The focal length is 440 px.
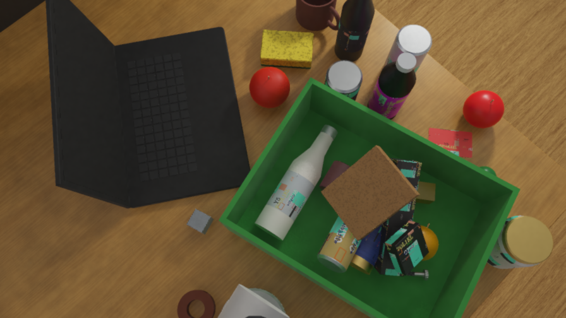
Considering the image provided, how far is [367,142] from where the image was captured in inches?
34.36

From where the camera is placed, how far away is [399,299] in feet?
2.586

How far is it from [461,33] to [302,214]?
4.323 ft

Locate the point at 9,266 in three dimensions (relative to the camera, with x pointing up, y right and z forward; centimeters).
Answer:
(-20.0, -51.0, 81.6)

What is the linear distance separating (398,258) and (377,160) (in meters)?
0.160

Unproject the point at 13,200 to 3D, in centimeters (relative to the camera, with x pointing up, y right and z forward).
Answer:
(-8.0, -52.3, 85.1)

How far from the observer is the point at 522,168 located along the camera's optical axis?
85.8 cm

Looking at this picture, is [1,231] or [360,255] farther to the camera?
[1,231]

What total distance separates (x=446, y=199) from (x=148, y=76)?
64.6 cm

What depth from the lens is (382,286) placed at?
2.608 ft

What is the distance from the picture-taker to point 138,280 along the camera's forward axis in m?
0.806

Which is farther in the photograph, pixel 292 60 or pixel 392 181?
pixel 292 60

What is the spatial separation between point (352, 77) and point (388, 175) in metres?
0.198

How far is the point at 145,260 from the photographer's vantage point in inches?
32.12

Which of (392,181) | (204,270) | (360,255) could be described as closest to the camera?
(392,181)

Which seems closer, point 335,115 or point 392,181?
point 392,181

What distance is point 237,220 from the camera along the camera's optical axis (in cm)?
81.2

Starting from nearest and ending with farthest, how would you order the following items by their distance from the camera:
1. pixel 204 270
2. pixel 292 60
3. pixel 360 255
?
pixel 360 255
pixel 204 270
pixel 292 60

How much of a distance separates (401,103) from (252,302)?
0.451 meters

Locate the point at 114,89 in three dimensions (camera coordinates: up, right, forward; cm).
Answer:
(14.0, -33.9, 87.8)

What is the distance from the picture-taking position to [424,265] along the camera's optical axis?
2.638ft

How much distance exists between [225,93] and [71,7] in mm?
314

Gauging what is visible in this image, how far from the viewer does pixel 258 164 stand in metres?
0.741
